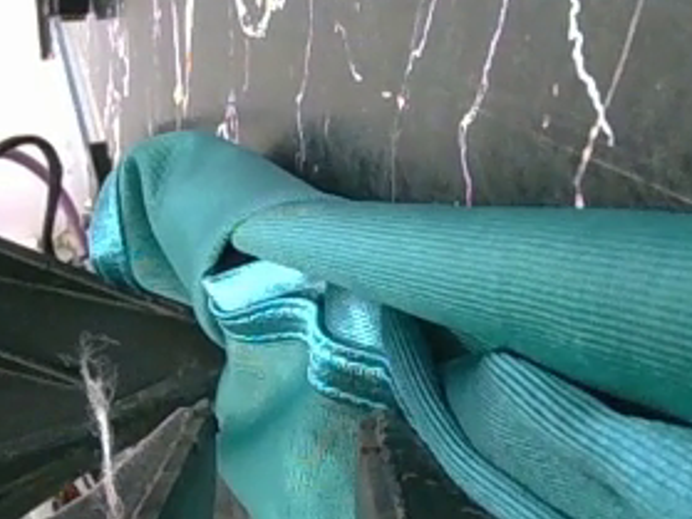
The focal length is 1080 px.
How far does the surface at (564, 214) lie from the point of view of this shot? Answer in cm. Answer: 10.4 cm
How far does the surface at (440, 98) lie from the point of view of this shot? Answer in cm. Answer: 13.9 cm
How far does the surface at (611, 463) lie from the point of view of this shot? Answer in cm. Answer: 9.6 cm
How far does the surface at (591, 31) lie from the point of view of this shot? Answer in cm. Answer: 10.4 cm
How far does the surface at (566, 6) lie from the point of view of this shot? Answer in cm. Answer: 10.7 cm
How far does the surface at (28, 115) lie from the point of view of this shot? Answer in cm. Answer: 75.6 cm
